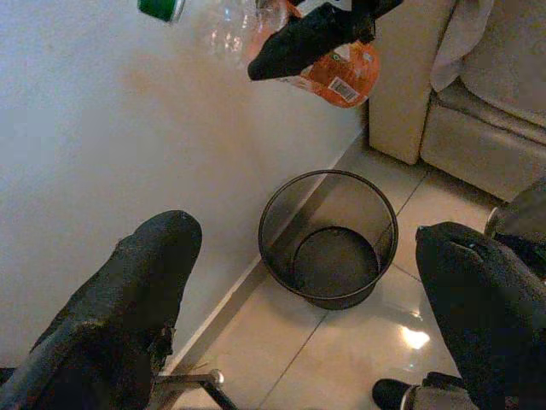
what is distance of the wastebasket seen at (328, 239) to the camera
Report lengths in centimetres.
about 88.5 centimetres
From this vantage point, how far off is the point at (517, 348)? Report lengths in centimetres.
about 6.4 centimetres
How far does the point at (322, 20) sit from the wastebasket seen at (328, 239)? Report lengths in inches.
about 28.1 inches
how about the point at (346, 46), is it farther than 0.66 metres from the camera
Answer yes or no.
no
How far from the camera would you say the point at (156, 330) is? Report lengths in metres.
about 0.073 metres
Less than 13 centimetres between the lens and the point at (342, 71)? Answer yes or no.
no
